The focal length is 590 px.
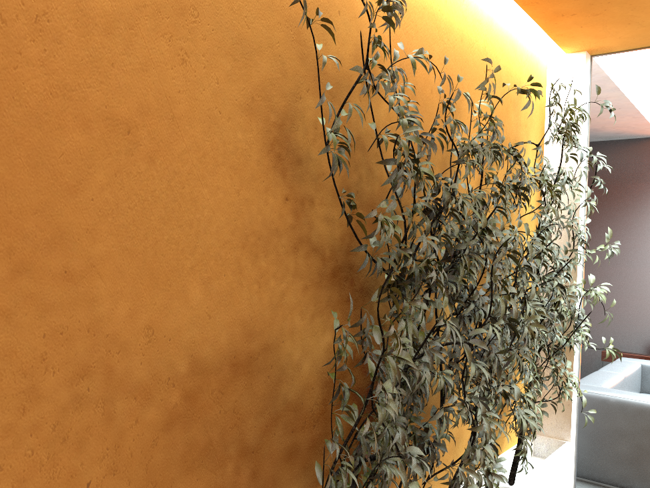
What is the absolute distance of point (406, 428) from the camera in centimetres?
218

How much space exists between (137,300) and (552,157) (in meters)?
3.34

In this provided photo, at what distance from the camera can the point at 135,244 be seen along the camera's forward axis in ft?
4.99

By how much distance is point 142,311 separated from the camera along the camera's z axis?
154 centimetres

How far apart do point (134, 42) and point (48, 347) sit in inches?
30.6

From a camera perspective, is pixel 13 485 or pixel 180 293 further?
pixel 180 293

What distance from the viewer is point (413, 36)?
263 cm

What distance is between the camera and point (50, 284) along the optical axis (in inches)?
52.9

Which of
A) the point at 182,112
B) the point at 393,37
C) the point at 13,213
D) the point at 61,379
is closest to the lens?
the point at 13,213

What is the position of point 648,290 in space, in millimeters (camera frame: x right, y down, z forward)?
(3545, 505, 6515)

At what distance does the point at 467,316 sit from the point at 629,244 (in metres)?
5.01

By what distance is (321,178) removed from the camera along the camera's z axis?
2130mm

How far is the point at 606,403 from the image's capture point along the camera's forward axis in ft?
13.8

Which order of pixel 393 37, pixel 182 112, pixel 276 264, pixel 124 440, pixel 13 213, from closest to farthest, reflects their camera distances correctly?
pixel 13 213 → pixel 124 440 → pixel 182 112 → pixel 276 264 → pixel 393 37

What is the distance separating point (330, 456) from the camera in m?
2.22

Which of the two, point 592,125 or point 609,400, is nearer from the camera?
point 609,400

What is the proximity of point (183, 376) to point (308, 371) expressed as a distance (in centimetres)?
57

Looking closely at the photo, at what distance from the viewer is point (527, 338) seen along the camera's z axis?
233 cm

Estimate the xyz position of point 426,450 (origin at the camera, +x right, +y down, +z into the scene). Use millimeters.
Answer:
(402, 821, 2356)

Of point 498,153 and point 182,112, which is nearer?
point 182,112

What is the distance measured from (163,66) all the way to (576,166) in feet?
10.5

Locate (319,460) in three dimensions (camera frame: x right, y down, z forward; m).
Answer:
(-0.02, 0.79, 2.16)

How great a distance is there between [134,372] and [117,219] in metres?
0.40
